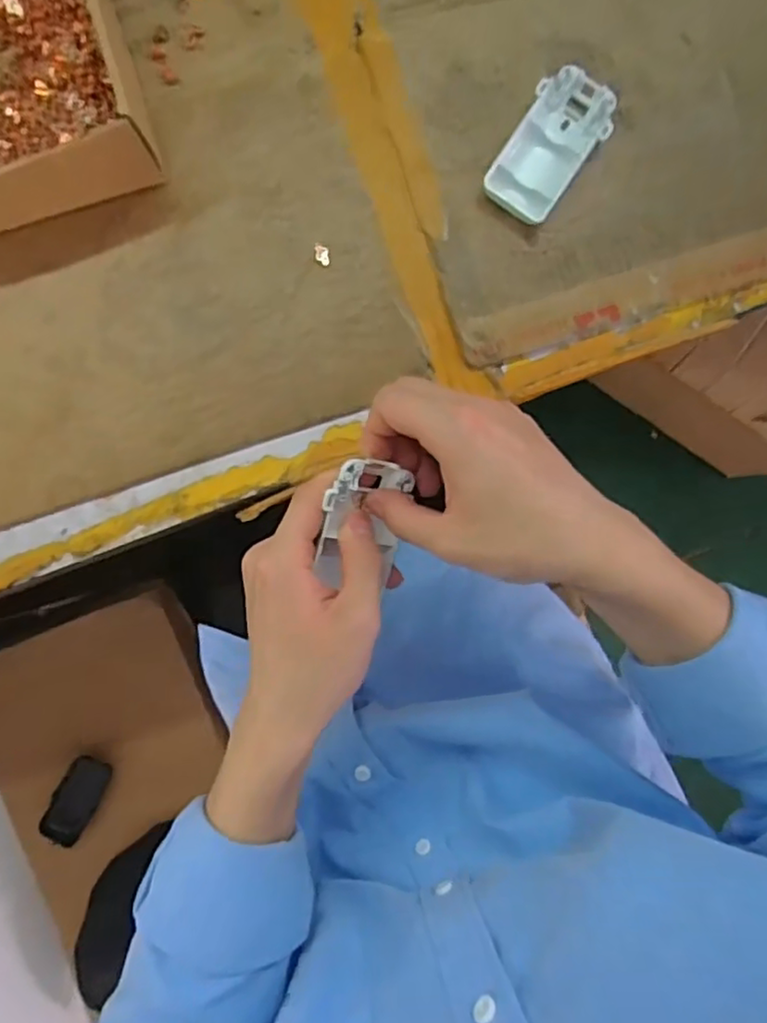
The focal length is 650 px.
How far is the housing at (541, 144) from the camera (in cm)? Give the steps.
Edge pixels: (594, 80), (502, 209)
True size ≈ 10.1 cm
Apparent size = √((594 − 502)² + (209 − 80)²) = 158 px
Depth = focal length × true size / apparent size = 650 × 10.1 / 158 = 41.6 cm
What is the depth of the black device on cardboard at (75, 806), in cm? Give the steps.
Edge pixels: (101, 757), (50, 842)
True size ≈ 12.5 cm
Apparent size = √((101 − 50)² + (842 − 757)²) = 99 px
Depth = focal length × true size / apparent size = 650 × 12.5 / 99 = 82.1 cm
